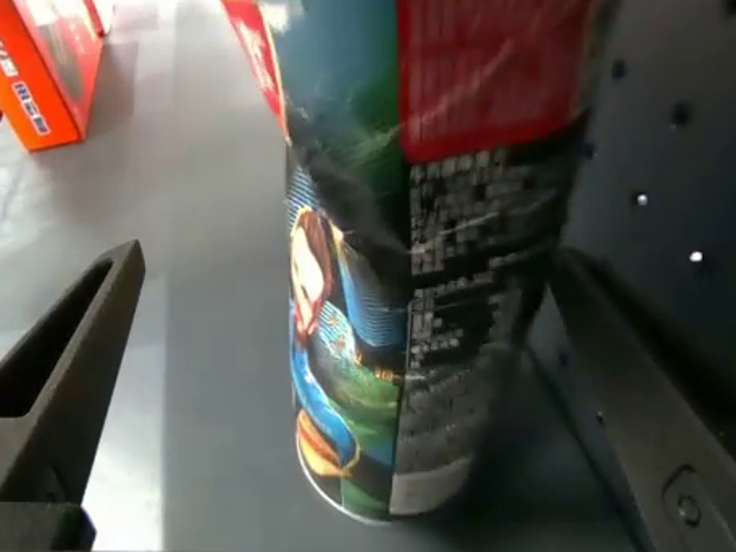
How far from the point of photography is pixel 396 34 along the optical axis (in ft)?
0.221

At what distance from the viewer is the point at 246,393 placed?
0.721ft

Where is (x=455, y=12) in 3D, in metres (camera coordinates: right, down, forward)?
(0.011, -0.034, 0.068)

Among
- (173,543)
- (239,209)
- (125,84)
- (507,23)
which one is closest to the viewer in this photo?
(507,23)

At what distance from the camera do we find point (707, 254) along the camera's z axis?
0.409 feet

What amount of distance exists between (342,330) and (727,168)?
86 millimetres

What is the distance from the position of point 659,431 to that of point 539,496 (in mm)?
115

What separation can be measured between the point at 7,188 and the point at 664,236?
364 millimetres

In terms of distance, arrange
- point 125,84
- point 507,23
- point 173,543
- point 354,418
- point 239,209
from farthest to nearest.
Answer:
point 125,84
point 239,209
point 173,543
point 354,418
point 507,23

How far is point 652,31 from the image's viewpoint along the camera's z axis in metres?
0.123

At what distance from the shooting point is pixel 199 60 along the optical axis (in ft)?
1.431

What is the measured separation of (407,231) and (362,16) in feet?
0.115

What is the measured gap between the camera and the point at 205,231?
0.289 meters

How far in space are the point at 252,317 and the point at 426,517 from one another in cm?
11.7

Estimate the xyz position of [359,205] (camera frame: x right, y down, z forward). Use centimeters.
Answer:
(-0.2, -1.2, 8.7)

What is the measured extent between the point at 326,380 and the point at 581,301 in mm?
60

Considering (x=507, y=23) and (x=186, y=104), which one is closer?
(x=507, y=23)

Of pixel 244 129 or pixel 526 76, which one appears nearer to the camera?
pixel 526 76

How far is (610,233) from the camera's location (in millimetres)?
153

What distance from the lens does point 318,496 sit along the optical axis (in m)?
0.191

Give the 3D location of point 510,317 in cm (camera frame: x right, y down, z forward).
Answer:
(2.9, 0.9, 11.2)

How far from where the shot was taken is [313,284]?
107mm

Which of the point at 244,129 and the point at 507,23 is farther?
the point at 244,129
